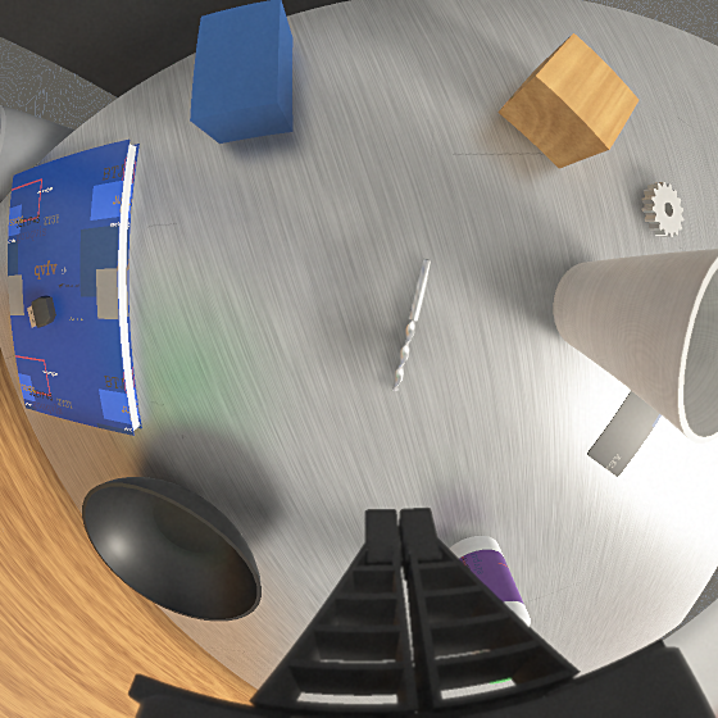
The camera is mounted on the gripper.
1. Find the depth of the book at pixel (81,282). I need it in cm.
approx. 15.8cm
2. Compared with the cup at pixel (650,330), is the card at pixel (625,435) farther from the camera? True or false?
true
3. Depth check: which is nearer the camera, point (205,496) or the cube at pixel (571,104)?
the cube at pixel (571,104)
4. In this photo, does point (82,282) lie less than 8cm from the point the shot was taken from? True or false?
false
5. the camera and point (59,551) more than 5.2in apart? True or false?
true
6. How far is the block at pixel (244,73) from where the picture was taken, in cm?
approx. 10.9cm
